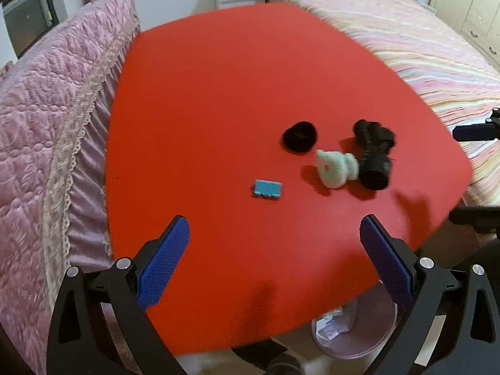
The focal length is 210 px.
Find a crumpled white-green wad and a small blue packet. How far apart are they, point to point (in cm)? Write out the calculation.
Crumpled white-green wad: at (336, 167), depth: about 20.2 cm
Small blue packet: at (267, 188), depth: about 21.0 cm
Gap across the image: about 7.1 cm
Depth gap = 21.0 - 20.2 = 0.8 cm
Distance = sqrt(gap across the image^2 + depth gap^2) = sqrt(7.1^2 + 0.8^2) = 7.1 cm
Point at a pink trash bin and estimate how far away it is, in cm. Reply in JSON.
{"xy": [355, 326], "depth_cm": 43.8}
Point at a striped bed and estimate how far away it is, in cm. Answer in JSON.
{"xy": [410, 41], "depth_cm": 64.9}
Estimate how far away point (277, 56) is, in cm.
35.7
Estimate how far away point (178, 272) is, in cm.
16.4
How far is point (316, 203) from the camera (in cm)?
21.0
